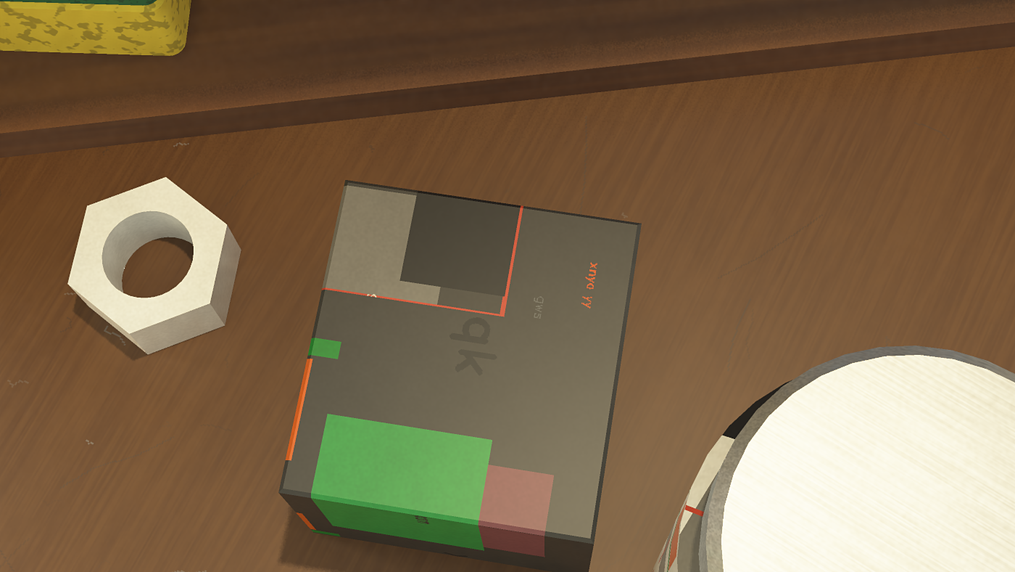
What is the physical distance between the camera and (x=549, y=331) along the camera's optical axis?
0.991 feet

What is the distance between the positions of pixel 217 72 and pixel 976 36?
178 mm

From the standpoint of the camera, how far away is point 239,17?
0.365m

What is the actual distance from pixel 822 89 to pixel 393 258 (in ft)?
0.403

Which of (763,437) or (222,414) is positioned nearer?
(763,437)

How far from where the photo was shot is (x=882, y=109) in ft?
1.207

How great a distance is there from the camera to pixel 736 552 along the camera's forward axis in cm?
22.1

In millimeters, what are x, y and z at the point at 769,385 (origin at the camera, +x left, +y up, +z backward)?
(-59, -22, -348)

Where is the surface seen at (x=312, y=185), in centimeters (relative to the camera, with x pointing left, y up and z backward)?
(4.6, 2.4, -36.5)

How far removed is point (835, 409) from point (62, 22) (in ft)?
0.671

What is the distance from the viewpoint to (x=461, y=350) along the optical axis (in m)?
0.301

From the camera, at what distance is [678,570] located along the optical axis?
240 mm

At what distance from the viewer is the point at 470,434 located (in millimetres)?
296

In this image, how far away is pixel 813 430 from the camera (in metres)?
0.226

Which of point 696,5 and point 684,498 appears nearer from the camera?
point 684,498

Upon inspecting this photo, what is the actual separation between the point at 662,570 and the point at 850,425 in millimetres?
64

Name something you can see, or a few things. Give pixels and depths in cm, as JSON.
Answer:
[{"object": "box", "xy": [462, 377], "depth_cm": 30.0}]
